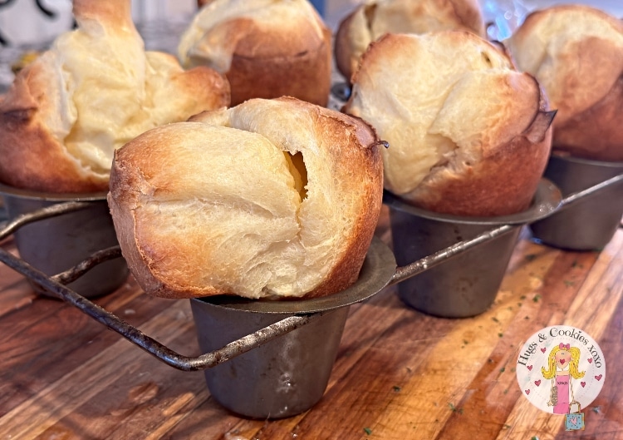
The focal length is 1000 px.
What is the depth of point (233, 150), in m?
0.378
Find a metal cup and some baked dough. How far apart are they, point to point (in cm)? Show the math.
Metal cup: at (286, 353), depth ~ 40.4 cm
Baked dough: at (247, 200), depth ~ 37.9 cm
Difference in the image plane ~ 6.3 cm
Depth difference = 40.4 - 37.9 = 2.5 cm
Total distance = sqrt(difference in the image plane**2 + depth difference**2) = sqrt(6.3**2 + 2.5**2) = 6.8 cm
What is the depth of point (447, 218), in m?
0.472
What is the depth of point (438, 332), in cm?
48.5
